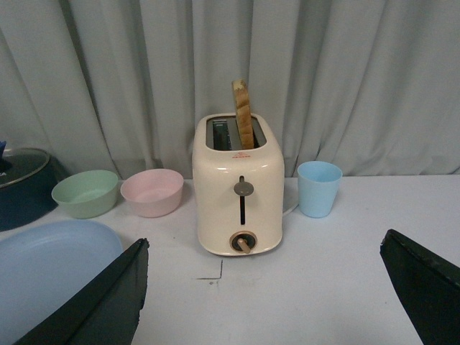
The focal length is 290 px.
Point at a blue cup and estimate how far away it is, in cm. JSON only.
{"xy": [320, 198], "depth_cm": 48.4}
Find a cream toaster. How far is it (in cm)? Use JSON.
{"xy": [238, 182], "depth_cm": 35.2}
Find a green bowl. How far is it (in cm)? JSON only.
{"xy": [93, 186], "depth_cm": 59.8}
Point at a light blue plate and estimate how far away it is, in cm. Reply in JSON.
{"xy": [50, 260], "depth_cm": 43.3}
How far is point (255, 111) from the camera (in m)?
0.527
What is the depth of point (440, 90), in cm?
50.9
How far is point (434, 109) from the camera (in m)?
0.530
